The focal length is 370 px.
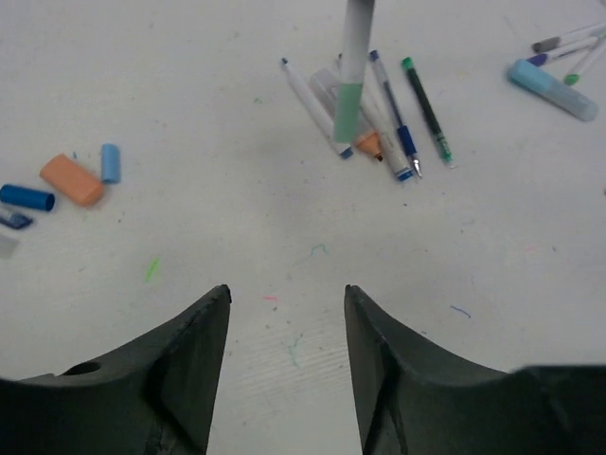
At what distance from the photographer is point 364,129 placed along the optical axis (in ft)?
1.128

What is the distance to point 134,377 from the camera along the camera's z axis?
67 mm

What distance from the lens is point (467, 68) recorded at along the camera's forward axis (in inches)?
15.79

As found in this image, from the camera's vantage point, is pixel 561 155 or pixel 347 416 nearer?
pixel 347 416

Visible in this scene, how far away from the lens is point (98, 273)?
28.4cm

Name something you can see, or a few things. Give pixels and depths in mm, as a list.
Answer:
- blue pen (393,114): 367 mm
- light blue highlighter (552,88): 405 mm

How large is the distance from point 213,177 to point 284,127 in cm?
8.0

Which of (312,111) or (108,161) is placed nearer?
(108,161)

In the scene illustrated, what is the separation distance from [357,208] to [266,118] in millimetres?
117

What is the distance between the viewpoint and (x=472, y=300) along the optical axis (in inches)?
14.02

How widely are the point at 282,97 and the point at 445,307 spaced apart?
0.821ft

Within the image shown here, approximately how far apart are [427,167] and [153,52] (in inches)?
10.85

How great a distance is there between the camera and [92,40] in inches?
12.24

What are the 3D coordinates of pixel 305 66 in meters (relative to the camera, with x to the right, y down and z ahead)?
(-0.004, -0.158, 0.354)

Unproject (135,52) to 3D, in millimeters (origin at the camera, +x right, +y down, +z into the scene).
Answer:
(-151, -155, 318)

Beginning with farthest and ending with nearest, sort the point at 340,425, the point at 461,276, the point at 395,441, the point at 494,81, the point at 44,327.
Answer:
the point at 494,81 → the point at 461,276 → the point at 340,425 → the point at 44,327 → the point at 395,441

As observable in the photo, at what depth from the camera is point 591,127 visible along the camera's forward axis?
43.0 cm

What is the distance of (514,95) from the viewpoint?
1.348 ft
